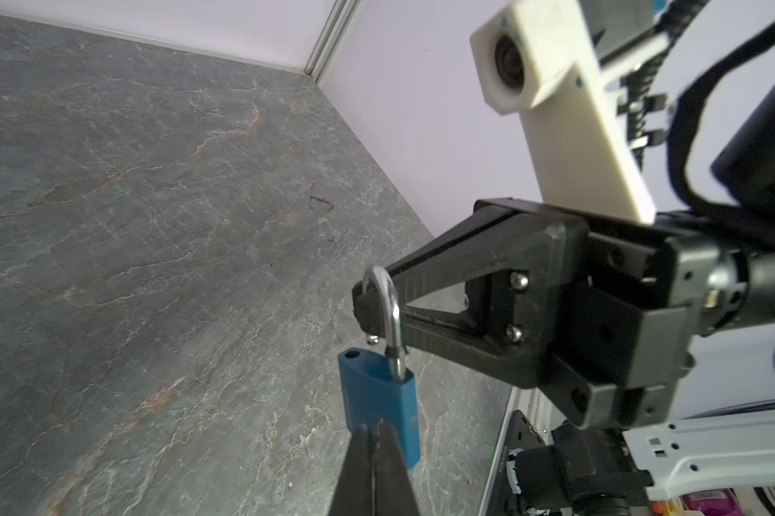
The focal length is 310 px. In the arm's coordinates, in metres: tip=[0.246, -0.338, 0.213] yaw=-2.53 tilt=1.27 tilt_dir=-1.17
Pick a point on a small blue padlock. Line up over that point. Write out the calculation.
Small blue padlock: at (378, 385)
Going straight down, the gripper lands at: (364, 450)
Error right in the picture ≈ 0.010 m
Error up in the picture ≈ 0.023 m
Picture right, in the arm's axes = (cos(yaw), sin(yaw)) = (cos(-2.53), sin(-2.53)) = (-0.819, -0.574)
Picture up, in the arm's axes = (-sin(yaw), cos(yaw)) = (0.574, -0.819)
Move = error right × picture right + error up × picture up = 0.010 × (-0.819, -0.574) + 0.023 × (0.574, -0.819) = (0.005, -0.025) m
Goal = tip + move = (0.246, -0.338) + (0.005, -0.025) = (0.251, -0.363) m
Distance to move = √(0.005² + (-0.025)²) = 0.025 m
Lined up before moving (within 0.02 m)? 0.025 ≥ 0.02, so no
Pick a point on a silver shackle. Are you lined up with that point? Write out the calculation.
Silver shackle: at (375, 274)
Going straight down, the gripper lands at: (364, 450)
Error right in the picture ≈ -0.005 m, after correcting for the viewing angle (in raw pixels, the point is right of the landing spot)
Error up in the picture ≈ 0.051 m
Picture right, in the arm's axes = (cos(yaw), sin(yaw)) = (cos(-2.53), sin(-2.53)) = (-0.819, -0.574)
Picture up, in the arm's axes = (-sin(yaw), cos(yaw)) = (0.574, -0.819)
Move = error right × picture right + error up × picture up = -0.005 × (-0.819, -0.574) + 0.051 × (0.574, -0.819) = (0.033, -0.039) m
Goal = tip + move = (0.246, -0.338) + (0.033, -0.039) = (0.279, -0.377) m
Distance to move = √(0.033² + (-0.039)²) = 0.051 m
Lined up (within 0.02 m)? 0.051 ≥ 0.02, so no
